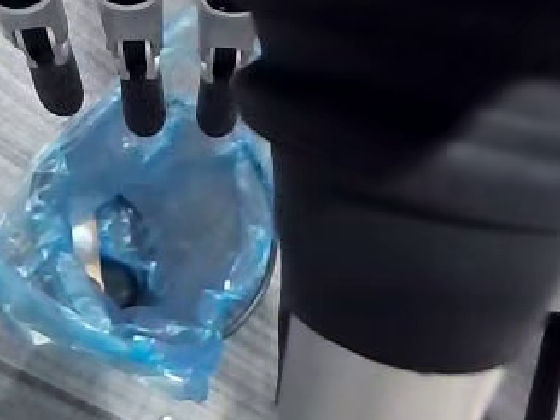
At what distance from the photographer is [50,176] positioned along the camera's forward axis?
379 mm

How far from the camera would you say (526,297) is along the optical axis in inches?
2.81

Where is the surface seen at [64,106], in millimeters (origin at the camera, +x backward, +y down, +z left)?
(-169, -35, 73)

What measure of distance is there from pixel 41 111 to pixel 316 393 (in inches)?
23.01

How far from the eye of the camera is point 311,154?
0.063m

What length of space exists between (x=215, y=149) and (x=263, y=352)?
361 mm

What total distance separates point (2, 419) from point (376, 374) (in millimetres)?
587

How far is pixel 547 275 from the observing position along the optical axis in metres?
0.071

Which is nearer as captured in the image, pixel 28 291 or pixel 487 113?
pixel 487 113

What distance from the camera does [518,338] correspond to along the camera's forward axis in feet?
0.252

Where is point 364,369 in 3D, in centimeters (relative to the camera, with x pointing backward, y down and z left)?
(-7.4, 2.2, -1.1)

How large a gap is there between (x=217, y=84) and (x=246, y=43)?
24 mm

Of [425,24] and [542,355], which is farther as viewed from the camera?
[542,355]

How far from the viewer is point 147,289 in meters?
0.518

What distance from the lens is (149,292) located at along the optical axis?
0.519 metres

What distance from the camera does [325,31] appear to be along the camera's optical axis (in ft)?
0.188

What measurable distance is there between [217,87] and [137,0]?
3.6cm

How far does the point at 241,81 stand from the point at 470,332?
45mm

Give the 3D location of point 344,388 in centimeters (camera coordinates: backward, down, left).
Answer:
(-7.5, 2.5, -0.9)

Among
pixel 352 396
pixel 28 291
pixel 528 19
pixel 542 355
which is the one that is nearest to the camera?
pixel 528 19

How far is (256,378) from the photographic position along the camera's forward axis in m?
0.696

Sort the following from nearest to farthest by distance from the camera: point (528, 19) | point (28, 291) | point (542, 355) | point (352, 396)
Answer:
point (528, 19) → point (352, 396) → point (28, 291) → point (542, 355)

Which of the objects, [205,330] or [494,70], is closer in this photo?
[494,70]
